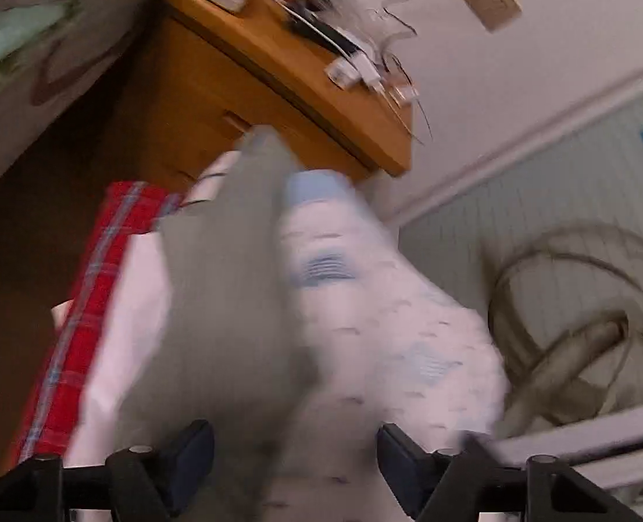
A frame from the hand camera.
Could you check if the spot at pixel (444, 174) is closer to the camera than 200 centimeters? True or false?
True
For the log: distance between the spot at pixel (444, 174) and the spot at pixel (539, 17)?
Roughly 44.9 centimeters.
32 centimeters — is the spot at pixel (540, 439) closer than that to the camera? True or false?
False
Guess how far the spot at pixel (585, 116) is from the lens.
It's about 77.1 centimeters away.
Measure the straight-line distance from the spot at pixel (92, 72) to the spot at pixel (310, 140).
About 33.1 centimeters.
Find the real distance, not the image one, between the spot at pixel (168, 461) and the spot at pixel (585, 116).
~98.1 centimeters
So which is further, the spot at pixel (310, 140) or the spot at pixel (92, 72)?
The more distant is the spot at pixel (310, 140).
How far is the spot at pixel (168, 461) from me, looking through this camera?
The camera is 9.1 centimeters from the spot at pixel (168, 461).
